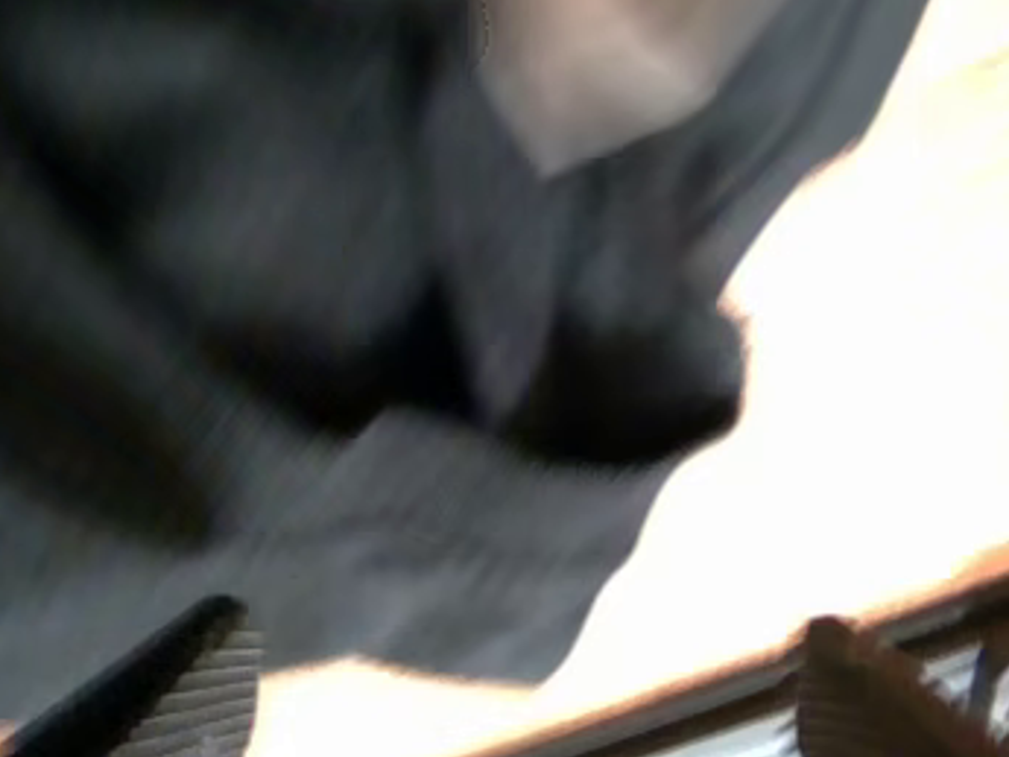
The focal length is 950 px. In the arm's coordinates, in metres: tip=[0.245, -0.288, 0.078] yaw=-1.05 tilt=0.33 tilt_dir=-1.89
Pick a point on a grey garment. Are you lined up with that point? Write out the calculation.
Grey garment: pixel (115, 320)
Where the gripper would land: (415, 194)
Gap right in the image: about -0.052 m
Gap up in the image: about -0.018 m
Image right, in the arm's axes = (cos(yaw), sin(yaw)) = (cos(-1.05), sin(-1.05)) = (0.498, -0.867)
Image up, in the arm's axes = (-sin(yaw), cos(yaw)) = (0.867, 0.498)
Move = gap right * image right + gap up * image up = -0.052 * (0.498, -0.867) + (-0.018) * (0.867, 0.498) = (-0.042, 0.036) m
Goal = tip + move = (0.245, -0.288) + (-0.042, 0.036) = (0.203, -0.252) m
Length of the move = sqrt((-0.042)^2 + 0.036^2) = 0.055 m
Lined up (within 0.02 m)? 0.055 >= 0.02, so no
